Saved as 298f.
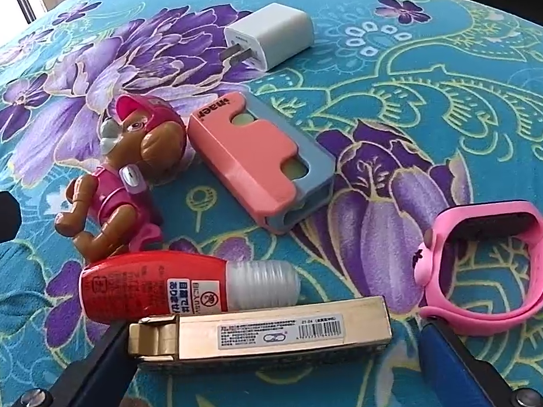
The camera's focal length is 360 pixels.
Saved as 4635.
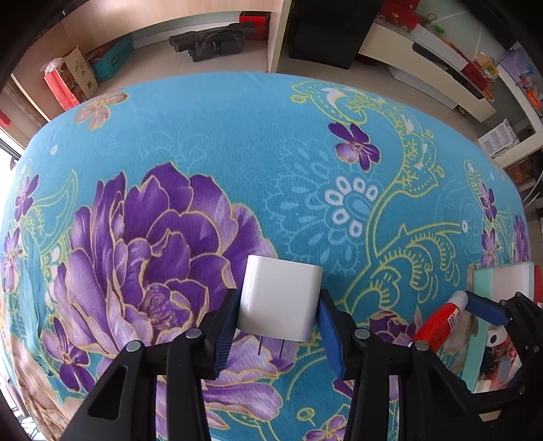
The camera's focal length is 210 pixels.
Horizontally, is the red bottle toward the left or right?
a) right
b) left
a)
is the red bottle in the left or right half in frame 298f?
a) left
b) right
a)
